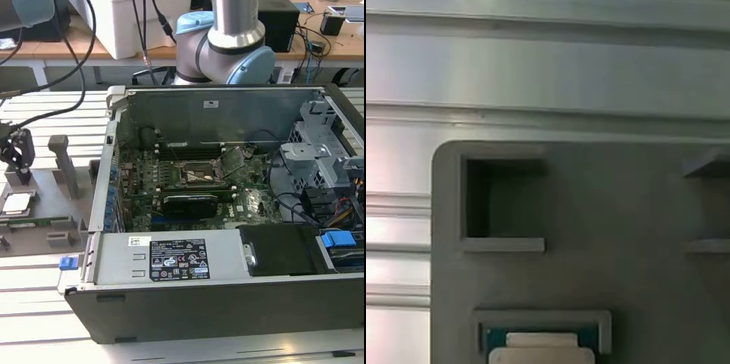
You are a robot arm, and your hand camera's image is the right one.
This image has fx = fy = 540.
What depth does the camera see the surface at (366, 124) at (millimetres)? It's about 239 millimetres away.
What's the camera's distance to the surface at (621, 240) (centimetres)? Roughly 22.8 centimetres from the viewpoint.
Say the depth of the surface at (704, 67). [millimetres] Roughly 245 millimetres from the viewpoint.
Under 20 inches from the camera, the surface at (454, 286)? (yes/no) yes
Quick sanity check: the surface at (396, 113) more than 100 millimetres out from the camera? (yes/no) yes
